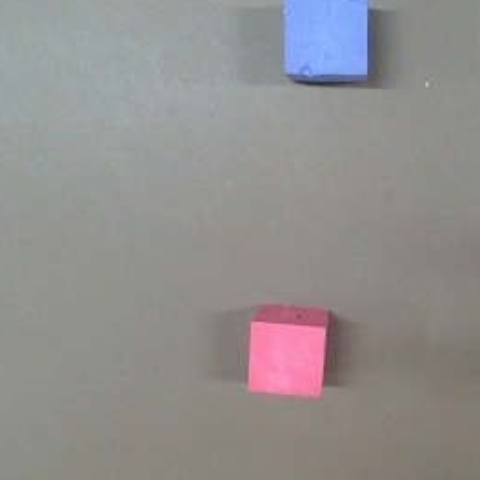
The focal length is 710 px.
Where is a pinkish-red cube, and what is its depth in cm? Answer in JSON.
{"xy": [288, 337], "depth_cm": 56.3}
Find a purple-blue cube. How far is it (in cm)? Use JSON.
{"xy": [328, 20], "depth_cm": 51.1}
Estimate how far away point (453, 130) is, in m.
0.583
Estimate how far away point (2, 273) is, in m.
0.613
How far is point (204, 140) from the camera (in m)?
0.587
